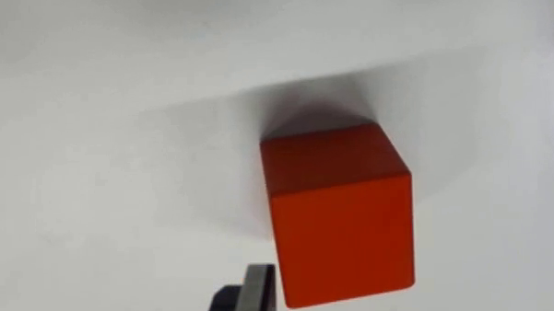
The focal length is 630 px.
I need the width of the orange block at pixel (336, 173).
4.9 cm
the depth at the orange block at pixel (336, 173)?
22.0 cm
